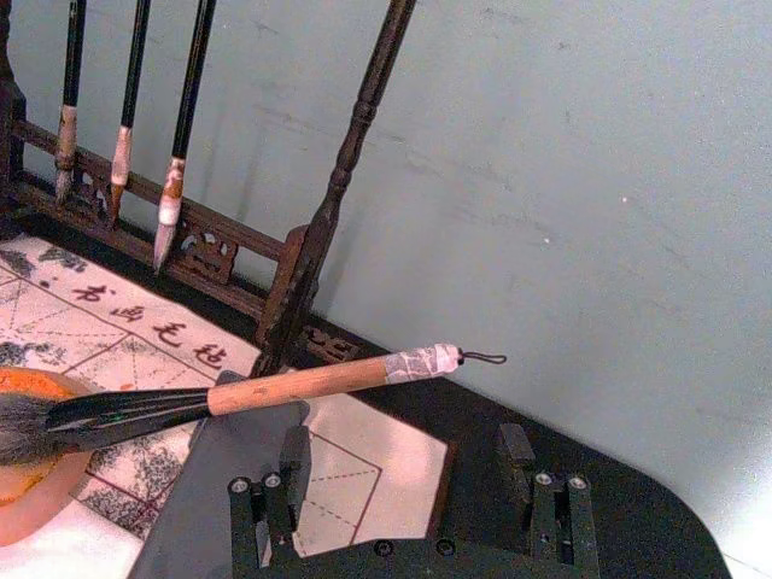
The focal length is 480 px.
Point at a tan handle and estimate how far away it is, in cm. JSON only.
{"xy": [425, 362], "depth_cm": 21.2}
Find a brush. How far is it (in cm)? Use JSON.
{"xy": [41, 428], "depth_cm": 21.8}
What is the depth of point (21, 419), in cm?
21.8
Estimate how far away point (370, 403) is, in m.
0.370
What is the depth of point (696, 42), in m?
0.312
